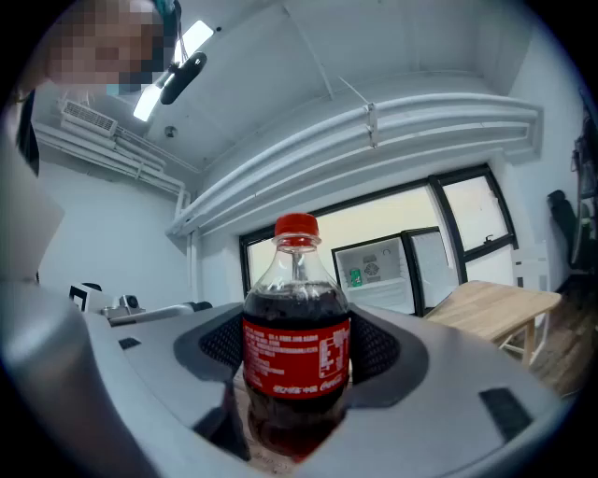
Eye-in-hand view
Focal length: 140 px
Quick one: pixel [366, 166] nearer the lens than pixel [264, 159]?
[A] Yes [B] No
-> B
How far does the camera sit from pixel [414, 146]?
[A] 985 millimetres [B] 451 millimetres
-> A
Give the 3D distance separating pixel [414, 146] and pixel [366, 166].
[A] 130 millimetres [B] 265 millimetres [C] 1094 millimetres [D] 539 millimetres
-> D
Please tell me the depth of pixel [253, 124] as seen from the camera.
[A] 1181 millimetres [B] 1702 millimetres
-> B
I need to know which of pixel [284, 153] and pixel [192, 198] is farther from the camera.
[A] pixel [192, 198] [B] pixel [284, 153]
-> A
Depth of pixel [255, 163] from the viewer?
[A] 1560 millimetres [B] 1038 millimetres
-> B
